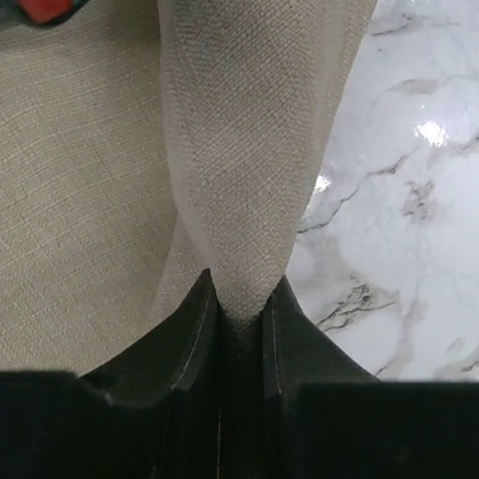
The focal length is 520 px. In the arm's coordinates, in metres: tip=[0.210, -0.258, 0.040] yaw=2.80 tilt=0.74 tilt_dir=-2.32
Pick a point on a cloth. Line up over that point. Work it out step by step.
Cloth: pixel (42, 184)
Where the gripper would land: (222, 259)
Offset right in the image: about -0.052 m
Offset up in the image: about 0.028 m
Image right, in the arm's axes = (cos(yaw), sin(yaw)) = (cos(2.80), sin(2.80)) = (-0.942, 0.335)
Image up, in the arm's axes = (-sin(yaw), cos(yaw)) = (-0.335, -0.942)
Move = offset right * image right + offset up * image up = -0.052 * (-0.942, 0.335) + 0.028 * (-0.335, -0.942) = (0.040, -0.044) m
Target = tip + move = (0.210, -0.258) + (0.040, -0.044) = (0.250, -0.302) m
Length of the move = sqrt(0.040^2 + (-0.044)^2) = 0.059 m
Lined up already (within 0.02 m)? 0.059 >= 0.02, so no
